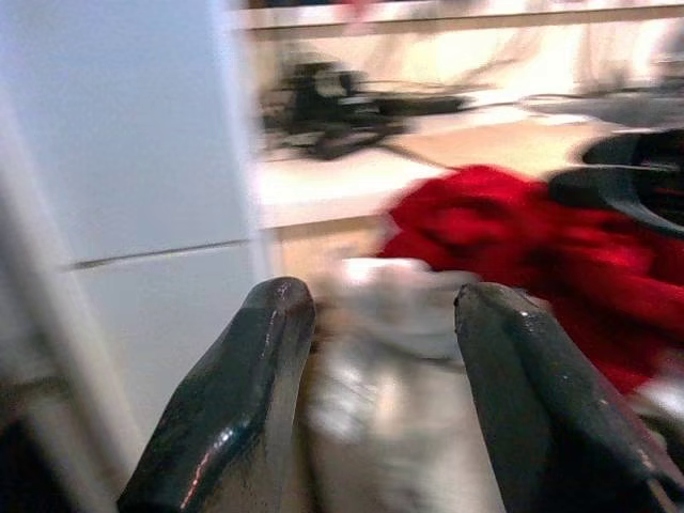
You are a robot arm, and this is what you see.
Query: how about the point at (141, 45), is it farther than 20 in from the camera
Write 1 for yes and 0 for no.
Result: 0
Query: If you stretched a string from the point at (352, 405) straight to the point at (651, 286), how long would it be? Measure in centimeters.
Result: I'd say 20 cm.
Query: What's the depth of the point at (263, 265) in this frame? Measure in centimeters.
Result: I'd say 32 cm.
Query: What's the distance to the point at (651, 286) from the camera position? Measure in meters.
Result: 0.26 m from the camera.
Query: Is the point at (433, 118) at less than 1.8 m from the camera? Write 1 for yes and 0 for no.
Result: 1
